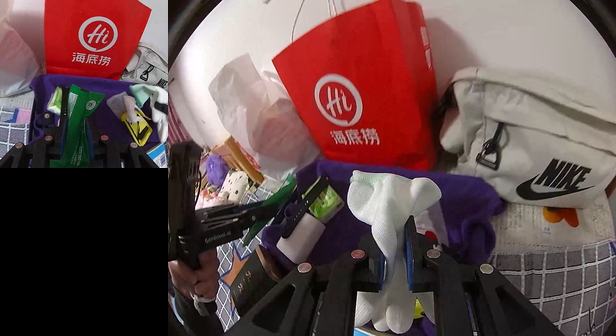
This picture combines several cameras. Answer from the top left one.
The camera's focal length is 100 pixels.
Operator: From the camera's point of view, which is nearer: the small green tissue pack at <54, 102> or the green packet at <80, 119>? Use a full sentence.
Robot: Of the small green tissue pack at <54, 102> and the green packet at <80, 119>, the camera is closer to the green packet.
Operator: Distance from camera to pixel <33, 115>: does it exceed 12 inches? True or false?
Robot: False
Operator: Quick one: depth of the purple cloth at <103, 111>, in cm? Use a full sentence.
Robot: Seen from the camera, the purple cloth at <103, 111> lies at a depth of 24.3 centimeters.
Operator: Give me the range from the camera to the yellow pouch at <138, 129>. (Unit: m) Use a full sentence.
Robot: The yellow pouch at <138, 129> has a depth from the camera of 0.210 meters.
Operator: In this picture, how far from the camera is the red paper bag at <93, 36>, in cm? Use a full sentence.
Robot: The depth of the red paper bag at <93, 36> is 19.1 centimeters.
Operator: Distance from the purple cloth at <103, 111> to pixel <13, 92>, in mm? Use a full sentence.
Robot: A string stretched from pixel <13, 92> to the purple cloth at <103, 111> would measure 231 millimeters.
